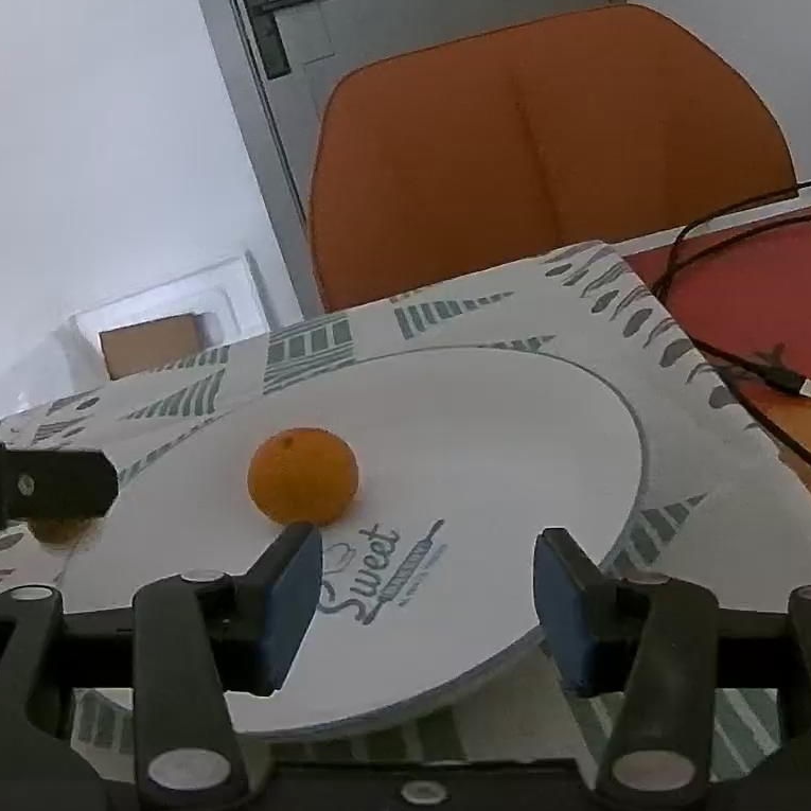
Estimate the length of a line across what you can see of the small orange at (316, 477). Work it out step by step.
Actual size: about 4.4 cm
Edge pixels: (248, 477), (358, 477)
Size in the image = 358 - 248 = 110 px
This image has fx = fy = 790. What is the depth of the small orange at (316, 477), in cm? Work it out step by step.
Depth = focal length * actual size / size in the image = 790 * 4.4 / 110 = 31.6 cm
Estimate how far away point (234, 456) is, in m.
0.34
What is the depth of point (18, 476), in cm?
15.4
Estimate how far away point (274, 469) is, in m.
0.30
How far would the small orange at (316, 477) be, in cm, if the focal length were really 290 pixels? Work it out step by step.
Depth = focal length * actual size / size in the image = 290 * 4.4 / 110 = 11.6 cm
